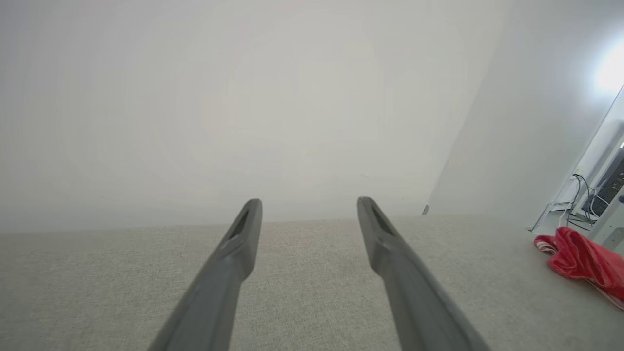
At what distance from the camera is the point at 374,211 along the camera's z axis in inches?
3.77

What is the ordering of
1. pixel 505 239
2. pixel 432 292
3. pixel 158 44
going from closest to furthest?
pixel 432 292
pixel 158 44
pixel 505 239

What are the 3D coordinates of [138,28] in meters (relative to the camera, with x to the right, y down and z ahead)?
(-0.231, -0.184, 0.316)

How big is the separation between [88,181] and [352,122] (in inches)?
18.49

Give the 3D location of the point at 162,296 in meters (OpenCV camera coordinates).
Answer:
(-0.131, 0.116, 0.208)

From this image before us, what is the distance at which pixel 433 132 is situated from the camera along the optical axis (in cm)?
61.2

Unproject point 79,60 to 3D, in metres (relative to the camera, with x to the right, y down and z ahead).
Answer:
(-0.304, -0.137, 0.304)

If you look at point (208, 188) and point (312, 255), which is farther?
point (208, 188)

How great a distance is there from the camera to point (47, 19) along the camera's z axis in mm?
275

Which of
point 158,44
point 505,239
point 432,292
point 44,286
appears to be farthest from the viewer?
point 505,239

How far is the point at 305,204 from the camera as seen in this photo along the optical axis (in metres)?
0.546

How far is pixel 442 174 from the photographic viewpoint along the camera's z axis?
0.689 m

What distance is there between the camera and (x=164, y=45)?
0.335m

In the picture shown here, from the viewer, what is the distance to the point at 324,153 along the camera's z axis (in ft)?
1.690

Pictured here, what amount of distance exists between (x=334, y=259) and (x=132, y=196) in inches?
13.64

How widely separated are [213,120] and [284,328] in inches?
12.82

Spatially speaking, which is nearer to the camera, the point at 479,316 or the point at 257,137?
the point at 479,316

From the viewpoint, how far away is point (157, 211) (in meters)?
0.421

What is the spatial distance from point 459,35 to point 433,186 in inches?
15.31

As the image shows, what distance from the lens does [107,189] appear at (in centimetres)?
37.7

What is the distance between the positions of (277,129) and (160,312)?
32.7cm

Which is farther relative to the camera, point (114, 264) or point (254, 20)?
point (254, 20)

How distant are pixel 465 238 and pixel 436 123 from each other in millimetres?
306
